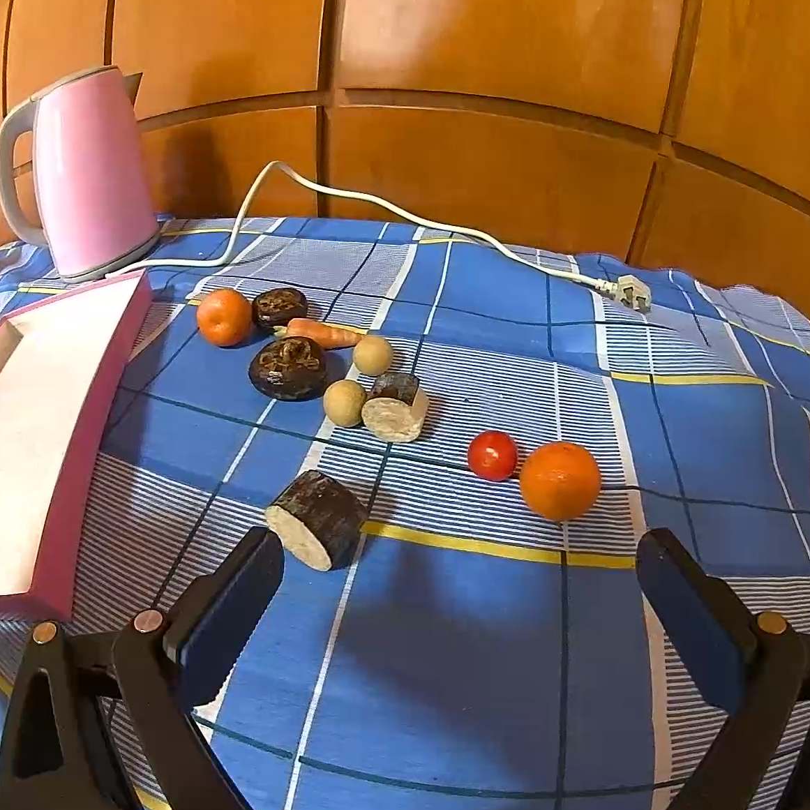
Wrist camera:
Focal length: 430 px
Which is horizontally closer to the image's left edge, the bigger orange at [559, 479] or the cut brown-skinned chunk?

the cut brown-skinned chunk

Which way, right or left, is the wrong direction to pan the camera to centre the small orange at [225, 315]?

right

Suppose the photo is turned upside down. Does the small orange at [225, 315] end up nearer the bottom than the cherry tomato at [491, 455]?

yes

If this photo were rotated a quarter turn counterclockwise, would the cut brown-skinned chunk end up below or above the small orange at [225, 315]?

above

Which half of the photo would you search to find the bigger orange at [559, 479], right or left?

right

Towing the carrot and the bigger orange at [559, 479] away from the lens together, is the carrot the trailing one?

no

